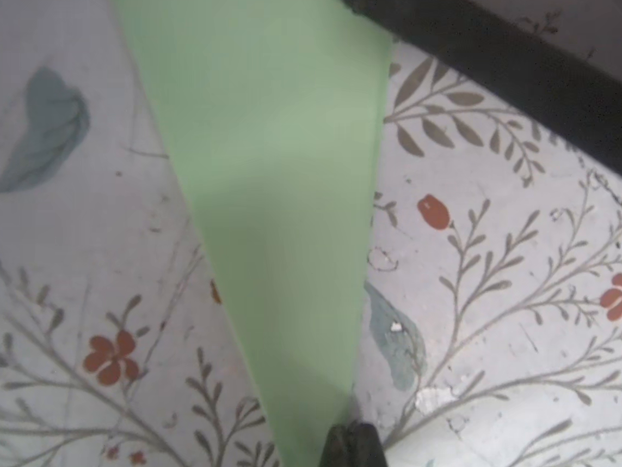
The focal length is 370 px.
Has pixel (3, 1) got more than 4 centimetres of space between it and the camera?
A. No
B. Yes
B
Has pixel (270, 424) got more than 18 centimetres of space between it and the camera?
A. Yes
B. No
B
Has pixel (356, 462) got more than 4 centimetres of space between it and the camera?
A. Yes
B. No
A
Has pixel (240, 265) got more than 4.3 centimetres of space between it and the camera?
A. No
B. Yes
B
